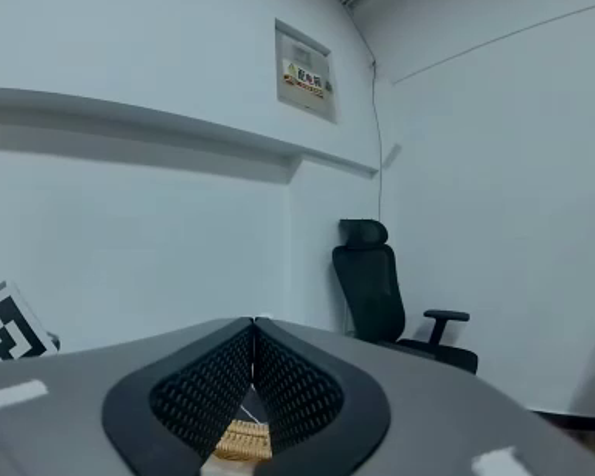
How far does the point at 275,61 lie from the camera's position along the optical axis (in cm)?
96.8

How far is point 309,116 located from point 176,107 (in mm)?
655

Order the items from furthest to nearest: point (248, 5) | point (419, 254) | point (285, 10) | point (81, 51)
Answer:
point (419, 254), point (285, 10), point (248, 5), point (81, 51)

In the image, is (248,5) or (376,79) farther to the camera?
(376,79)

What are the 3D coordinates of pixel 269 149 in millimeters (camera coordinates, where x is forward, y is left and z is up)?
(1028, 123, 416)

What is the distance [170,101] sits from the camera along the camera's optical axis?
615mm

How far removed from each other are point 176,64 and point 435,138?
56.91 inches

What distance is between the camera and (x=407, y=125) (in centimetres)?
139.6

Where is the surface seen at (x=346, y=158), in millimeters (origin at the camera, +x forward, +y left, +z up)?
(1244, -283, 434)

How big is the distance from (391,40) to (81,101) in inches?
76.73

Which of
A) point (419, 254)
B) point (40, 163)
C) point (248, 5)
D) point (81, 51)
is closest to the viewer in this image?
point (81, 51)

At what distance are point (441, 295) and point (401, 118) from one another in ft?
3.768

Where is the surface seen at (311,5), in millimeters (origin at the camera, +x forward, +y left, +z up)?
(1113, -164, 1528)

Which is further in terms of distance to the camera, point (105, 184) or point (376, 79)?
point (376, 79)

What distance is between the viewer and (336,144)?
1182 millimetres

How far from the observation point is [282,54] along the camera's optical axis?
0.995m

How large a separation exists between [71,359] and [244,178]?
100.4 centimetres

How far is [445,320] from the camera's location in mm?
1145

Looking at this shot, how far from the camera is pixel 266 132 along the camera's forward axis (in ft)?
2.891

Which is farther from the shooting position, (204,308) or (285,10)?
(285,10)

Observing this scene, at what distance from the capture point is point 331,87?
1243 millimetres

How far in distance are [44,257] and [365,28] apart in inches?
96.68

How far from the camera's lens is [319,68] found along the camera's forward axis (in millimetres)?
1182
